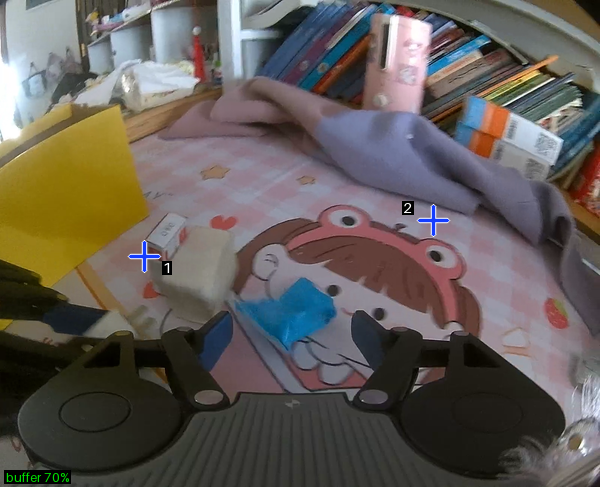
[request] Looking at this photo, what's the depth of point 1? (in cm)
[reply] 21.9
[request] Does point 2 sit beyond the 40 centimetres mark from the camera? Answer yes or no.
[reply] no
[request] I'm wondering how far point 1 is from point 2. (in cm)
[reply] 27.8
